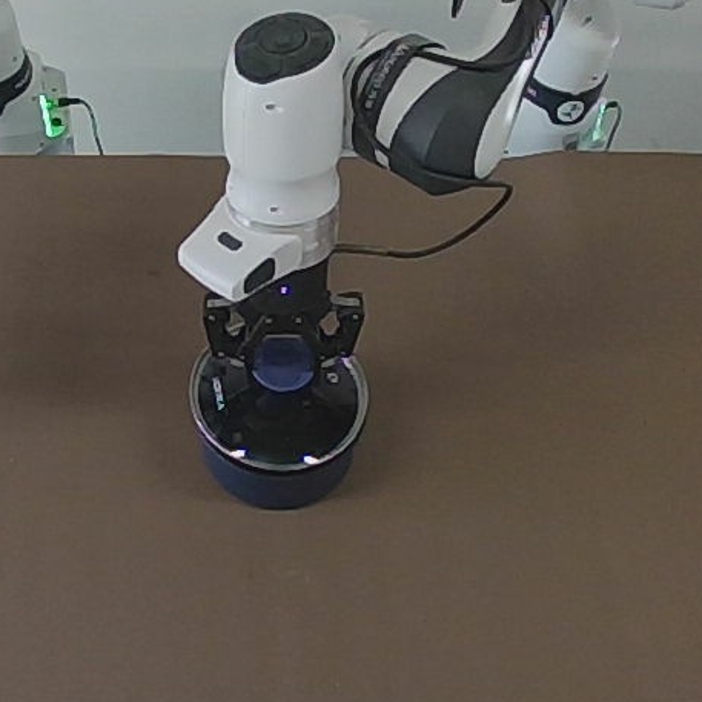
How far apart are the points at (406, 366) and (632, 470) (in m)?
0.256
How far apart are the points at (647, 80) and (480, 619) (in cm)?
145.6
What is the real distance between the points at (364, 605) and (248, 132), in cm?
47.6
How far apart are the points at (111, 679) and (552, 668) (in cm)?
39.9
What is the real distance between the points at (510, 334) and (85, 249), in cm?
51.4
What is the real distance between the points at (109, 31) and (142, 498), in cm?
117.9
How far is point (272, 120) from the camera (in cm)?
63.7
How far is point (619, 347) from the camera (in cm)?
106.4
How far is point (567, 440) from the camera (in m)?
0.998
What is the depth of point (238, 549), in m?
0.920
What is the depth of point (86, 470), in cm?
97.1
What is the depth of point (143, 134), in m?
2.056
